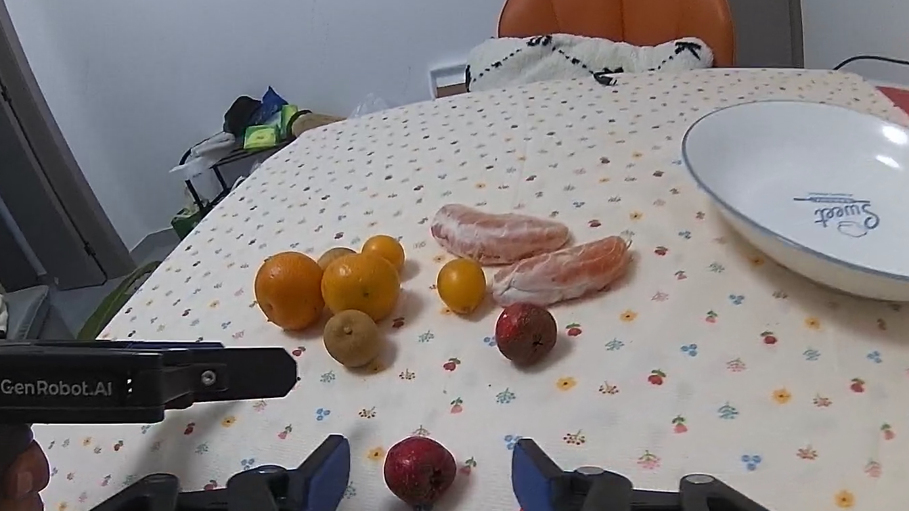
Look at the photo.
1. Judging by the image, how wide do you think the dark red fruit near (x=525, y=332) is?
2.5cm
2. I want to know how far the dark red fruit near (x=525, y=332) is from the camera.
20.0cm
